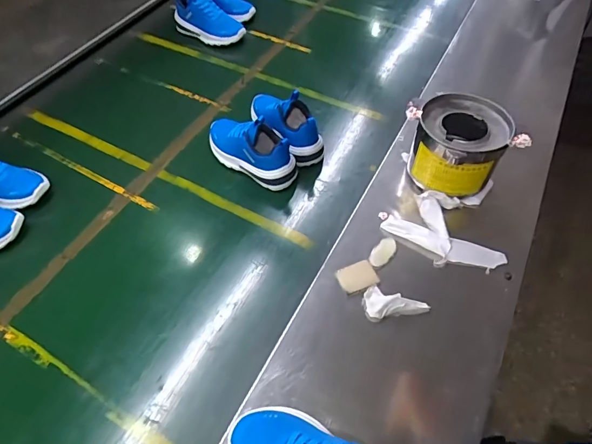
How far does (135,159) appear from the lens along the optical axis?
0.773 meters

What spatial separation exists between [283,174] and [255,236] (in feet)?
0.408

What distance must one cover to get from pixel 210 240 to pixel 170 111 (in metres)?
0.376

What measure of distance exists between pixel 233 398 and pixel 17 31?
964 mm

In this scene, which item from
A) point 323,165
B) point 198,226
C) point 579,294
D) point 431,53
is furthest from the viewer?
point 579,294

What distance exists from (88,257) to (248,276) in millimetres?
264

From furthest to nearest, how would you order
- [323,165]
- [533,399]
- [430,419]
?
[533,399], [323,165], [430,419]

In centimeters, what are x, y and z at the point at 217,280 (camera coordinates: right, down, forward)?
(-12.2, 9.1, 63.2)

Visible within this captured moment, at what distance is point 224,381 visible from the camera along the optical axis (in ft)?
1.777

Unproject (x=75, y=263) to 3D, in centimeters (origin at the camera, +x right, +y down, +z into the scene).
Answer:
(-35.0, 6.6, 64.8)

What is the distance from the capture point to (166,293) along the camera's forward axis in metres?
0.618

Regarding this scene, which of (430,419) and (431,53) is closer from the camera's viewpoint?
(430,419)

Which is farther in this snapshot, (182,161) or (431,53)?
(431,53)

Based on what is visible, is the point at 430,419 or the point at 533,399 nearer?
the point at 430,419

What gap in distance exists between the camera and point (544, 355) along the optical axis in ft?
3.900

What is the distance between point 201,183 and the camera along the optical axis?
0.766 metres

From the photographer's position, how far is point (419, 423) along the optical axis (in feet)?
1.614

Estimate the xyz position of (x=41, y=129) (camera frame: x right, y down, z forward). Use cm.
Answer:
(-50.9, -18.4, 81.5)

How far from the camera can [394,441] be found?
484 mm

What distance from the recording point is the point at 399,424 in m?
0.491

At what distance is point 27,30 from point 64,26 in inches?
3.68

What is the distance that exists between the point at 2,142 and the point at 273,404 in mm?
711

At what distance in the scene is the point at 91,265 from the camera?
2.118 feet
